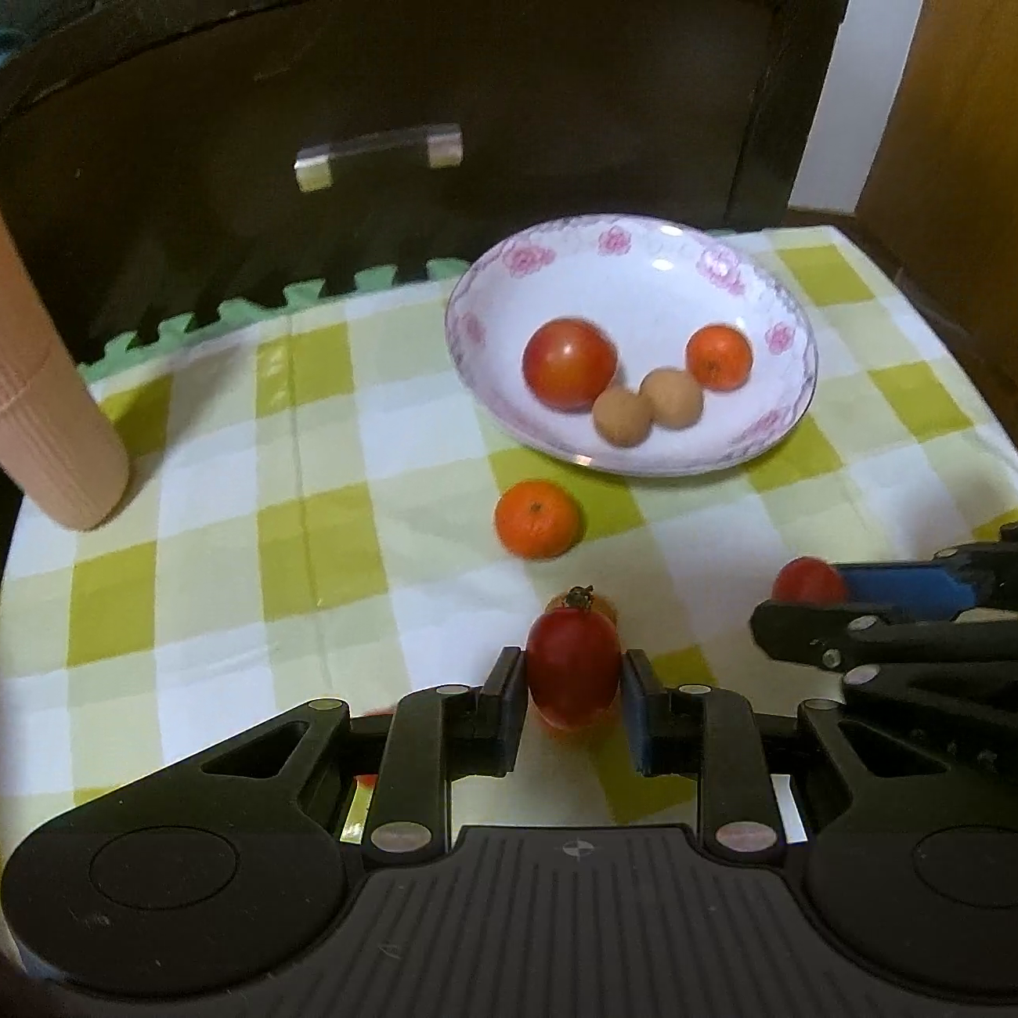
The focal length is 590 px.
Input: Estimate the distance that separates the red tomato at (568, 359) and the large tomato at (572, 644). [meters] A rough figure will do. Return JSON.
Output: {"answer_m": 0.14}
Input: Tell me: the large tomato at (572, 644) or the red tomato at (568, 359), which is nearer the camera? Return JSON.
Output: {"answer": "large tomato"}
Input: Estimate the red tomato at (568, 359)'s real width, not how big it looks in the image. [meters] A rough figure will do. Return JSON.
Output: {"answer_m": 0.04}
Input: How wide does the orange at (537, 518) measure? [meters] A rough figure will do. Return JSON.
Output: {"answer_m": 0.03}
